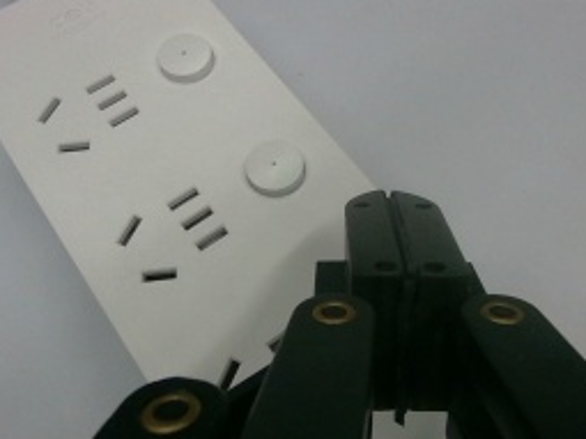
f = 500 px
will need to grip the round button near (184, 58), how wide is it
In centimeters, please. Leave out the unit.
1.5

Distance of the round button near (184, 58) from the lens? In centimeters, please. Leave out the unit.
13.0

